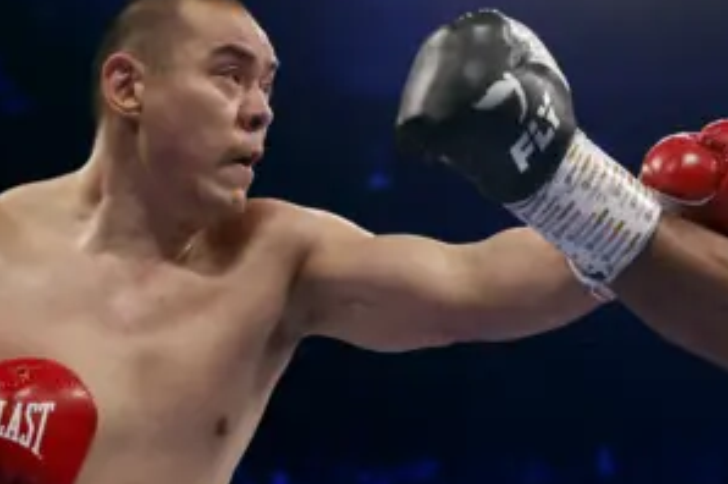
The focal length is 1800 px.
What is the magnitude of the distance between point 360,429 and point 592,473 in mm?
959

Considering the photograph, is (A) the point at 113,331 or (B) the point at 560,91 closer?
(B) the point at 560,91

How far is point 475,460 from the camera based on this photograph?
7.20 meters

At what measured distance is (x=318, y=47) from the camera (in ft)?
23.6

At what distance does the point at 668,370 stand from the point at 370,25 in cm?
181

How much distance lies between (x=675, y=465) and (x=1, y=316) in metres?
4.95

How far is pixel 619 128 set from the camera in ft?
23.6

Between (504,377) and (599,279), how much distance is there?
5.53m

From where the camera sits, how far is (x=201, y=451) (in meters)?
2.43

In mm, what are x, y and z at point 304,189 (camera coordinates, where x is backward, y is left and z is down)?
(-7481, 247, -218)

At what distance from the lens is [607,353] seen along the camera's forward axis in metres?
7.19

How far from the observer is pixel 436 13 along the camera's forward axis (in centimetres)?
698

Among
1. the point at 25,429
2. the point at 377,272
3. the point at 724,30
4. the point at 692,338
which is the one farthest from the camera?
the point at 724,30

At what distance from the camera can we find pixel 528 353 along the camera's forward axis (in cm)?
727

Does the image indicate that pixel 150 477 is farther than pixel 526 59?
Yes

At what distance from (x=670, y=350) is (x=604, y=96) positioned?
1039 millimetres

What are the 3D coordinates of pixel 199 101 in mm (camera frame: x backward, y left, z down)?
(-2581, 235, -200)

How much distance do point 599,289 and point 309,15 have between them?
531cm

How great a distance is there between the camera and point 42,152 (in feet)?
24.5

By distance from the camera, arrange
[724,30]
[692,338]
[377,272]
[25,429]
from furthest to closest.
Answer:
[724,30] > [377,272] > [25,429] > [692,338]

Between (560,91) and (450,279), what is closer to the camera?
(560,91)

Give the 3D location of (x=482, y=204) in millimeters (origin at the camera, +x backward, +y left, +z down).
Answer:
(-7314, -481, -153)

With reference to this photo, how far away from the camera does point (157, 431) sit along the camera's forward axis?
240 centimetres
